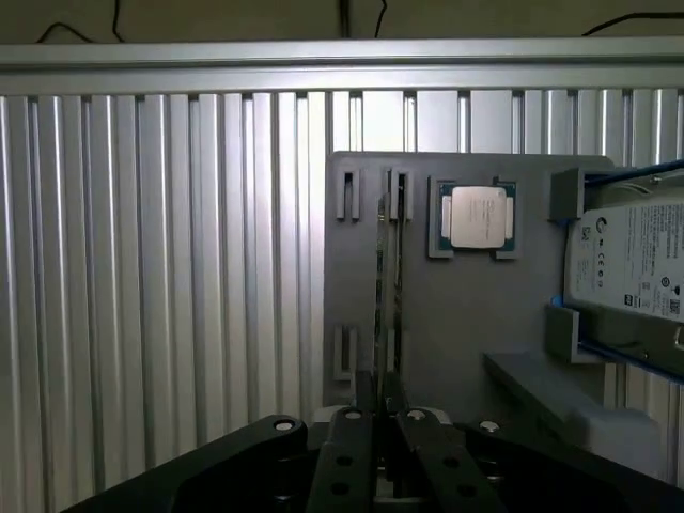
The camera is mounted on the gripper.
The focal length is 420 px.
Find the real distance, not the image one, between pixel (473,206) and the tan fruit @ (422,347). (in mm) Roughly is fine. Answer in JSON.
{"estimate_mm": null}
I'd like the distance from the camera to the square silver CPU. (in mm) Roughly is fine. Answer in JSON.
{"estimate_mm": 280}
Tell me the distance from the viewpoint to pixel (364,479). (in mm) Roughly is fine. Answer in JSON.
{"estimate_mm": 79}
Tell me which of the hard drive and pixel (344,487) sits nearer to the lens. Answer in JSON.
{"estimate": "pixel (344,487)"}
